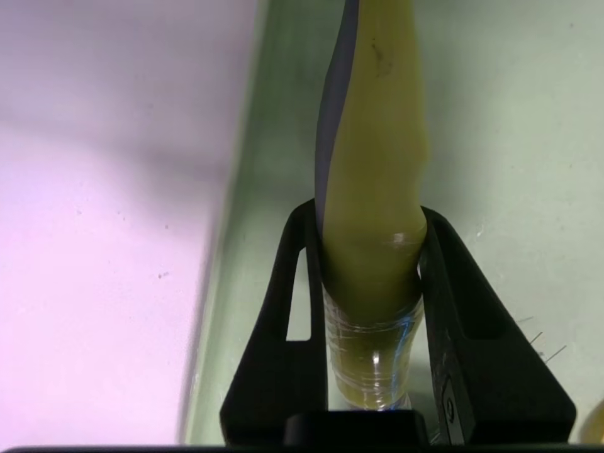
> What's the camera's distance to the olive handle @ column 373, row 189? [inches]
5.0 in.
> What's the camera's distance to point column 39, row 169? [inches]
5.8 in.
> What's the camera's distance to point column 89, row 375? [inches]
7.1 in.
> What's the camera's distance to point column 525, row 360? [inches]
3.7 in.
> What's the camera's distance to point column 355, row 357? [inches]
6.2 in.
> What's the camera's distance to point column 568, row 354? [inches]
5.8 in.
